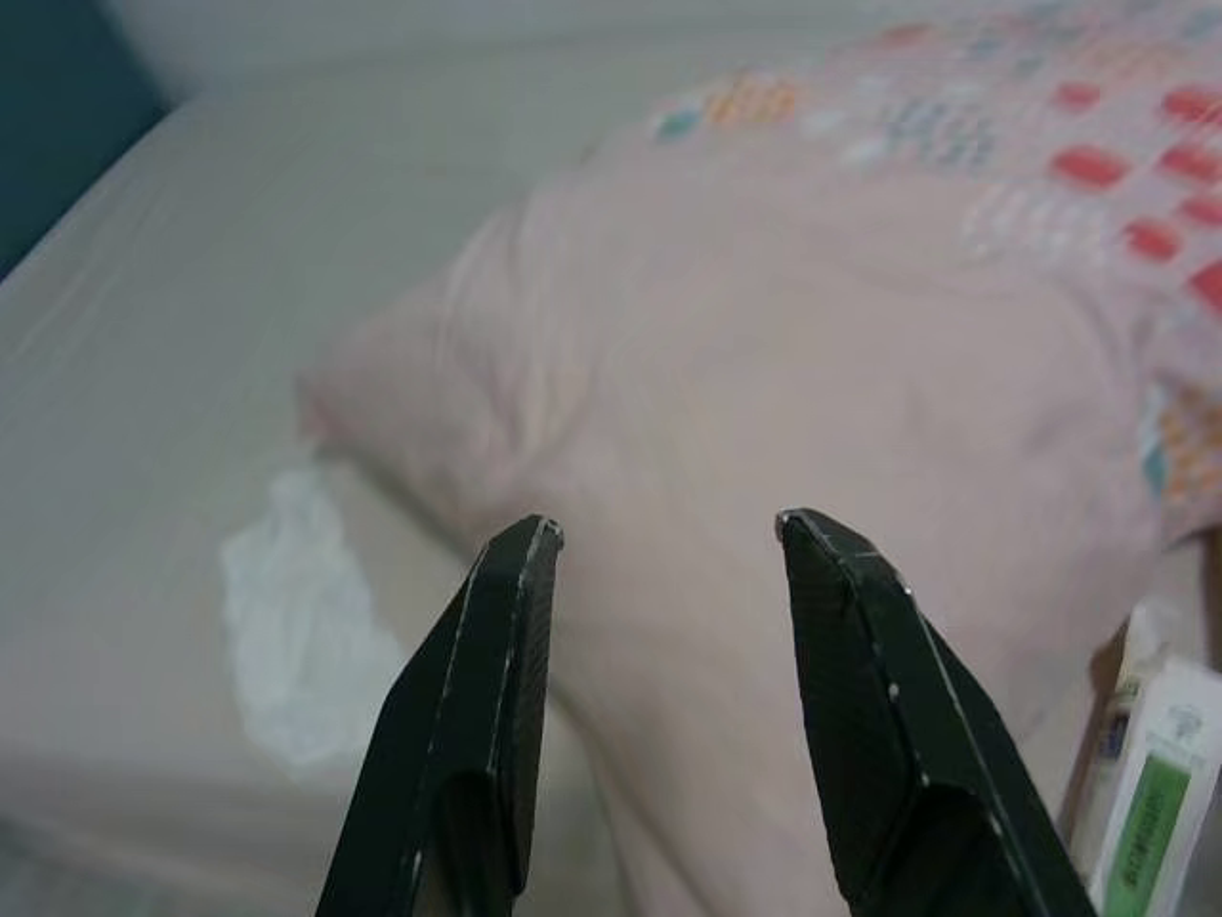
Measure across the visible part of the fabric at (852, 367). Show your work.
Actual size: about 33.6 cm
Opposite edges: (674, 102), (1066, 687)
Size in the image = sqrt((1066 - 674)^2 + (687 - 102)^2) = 704 px
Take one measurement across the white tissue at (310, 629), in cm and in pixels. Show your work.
Actual size: about 8.4 cm
Opposite edges: (231, 666), (371, 601)
Size in the image = sqrt((371 - 231)^2 + (666 - 601)^2) = 154 px
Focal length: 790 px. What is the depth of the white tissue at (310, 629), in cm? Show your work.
Distance from the camera = focal length * actual size / size in the image = 790 * 8.4 / 154 = 43.1 cm
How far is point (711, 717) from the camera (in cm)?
27.1
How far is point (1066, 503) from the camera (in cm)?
29.3
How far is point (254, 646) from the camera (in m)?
0.441
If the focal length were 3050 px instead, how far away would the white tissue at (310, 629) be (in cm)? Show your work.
Distance from the camera = focal length * actual size / size in the image = 3050 * 8.4 / 154 = 166.4 cm
